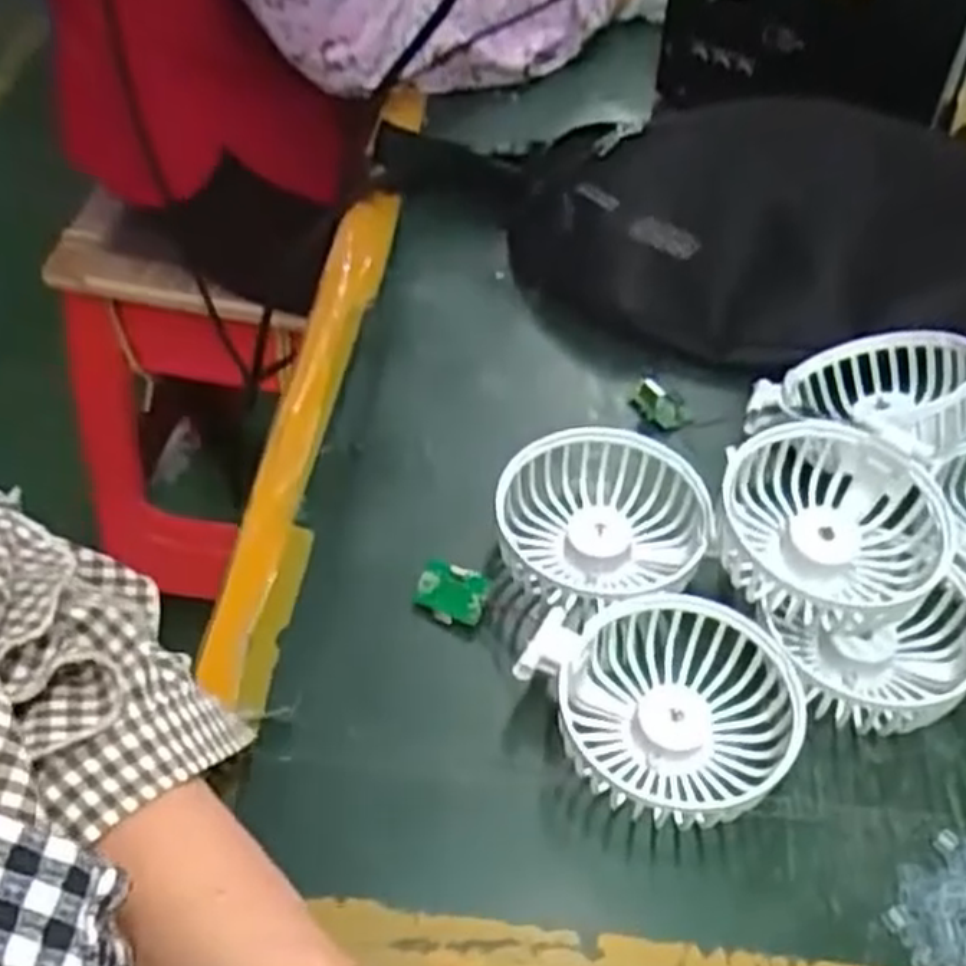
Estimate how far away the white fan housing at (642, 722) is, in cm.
38.8
